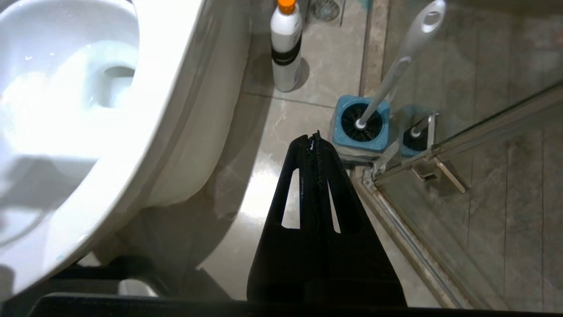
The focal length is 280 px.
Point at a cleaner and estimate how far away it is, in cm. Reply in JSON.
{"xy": [286, 23], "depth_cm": 50.8}
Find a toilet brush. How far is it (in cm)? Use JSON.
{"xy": [360, 119], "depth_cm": 53.8}
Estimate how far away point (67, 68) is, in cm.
46.8
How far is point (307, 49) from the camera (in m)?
0.759
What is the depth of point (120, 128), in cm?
29.1
